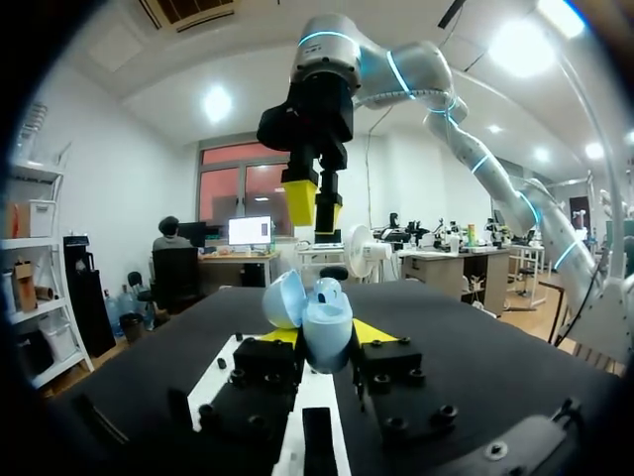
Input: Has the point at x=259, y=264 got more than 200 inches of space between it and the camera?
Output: No
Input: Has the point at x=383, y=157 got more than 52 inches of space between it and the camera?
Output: Yes
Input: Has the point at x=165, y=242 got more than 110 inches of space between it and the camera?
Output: No
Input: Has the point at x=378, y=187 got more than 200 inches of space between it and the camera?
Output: No
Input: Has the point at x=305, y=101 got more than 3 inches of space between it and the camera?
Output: Yes
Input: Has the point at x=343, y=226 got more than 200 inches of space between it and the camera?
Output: No
